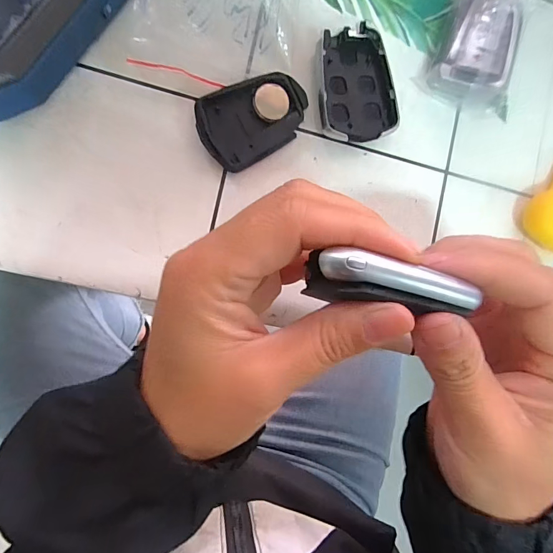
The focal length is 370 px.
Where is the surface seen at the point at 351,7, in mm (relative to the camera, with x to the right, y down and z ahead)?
(41, -148, 204)

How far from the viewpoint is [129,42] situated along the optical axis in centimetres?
17.4

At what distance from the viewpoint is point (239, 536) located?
19.3cm

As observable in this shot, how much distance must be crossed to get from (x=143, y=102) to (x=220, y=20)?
2.13 inches

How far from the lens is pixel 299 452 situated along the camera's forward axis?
0.390 m

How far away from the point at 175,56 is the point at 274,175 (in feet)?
0.241

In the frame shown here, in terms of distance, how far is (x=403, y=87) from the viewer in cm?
20.7

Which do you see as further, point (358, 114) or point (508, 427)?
point (358, 114)

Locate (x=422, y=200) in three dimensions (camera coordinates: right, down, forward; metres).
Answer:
(0.082, -0.043, 0.208)

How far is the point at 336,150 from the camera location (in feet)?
0.656

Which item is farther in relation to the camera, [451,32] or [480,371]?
[451,32]

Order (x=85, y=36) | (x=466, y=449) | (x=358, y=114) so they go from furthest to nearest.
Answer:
(x=358, y=114) > (x=85, y=36) > (x=466, y=449)

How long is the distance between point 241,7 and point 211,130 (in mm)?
57

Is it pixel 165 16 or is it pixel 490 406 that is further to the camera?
pixel 165 16

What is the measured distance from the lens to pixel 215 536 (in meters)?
0.193

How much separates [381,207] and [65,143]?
16.3 cm

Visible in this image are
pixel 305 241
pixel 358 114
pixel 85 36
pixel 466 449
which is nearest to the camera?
pixel 305 241

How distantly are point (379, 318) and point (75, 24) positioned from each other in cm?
17.8

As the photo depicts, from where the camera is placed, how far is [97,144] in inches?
7.07

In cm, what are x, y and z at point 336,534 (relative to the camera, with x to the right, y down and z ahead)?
(3.2, 13.7, 19.6)

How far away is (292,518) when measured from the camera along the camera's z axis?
209 mm

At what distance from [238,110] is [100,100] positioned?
0.067m

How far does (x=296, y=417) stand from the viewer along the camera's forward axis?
0.414 meters
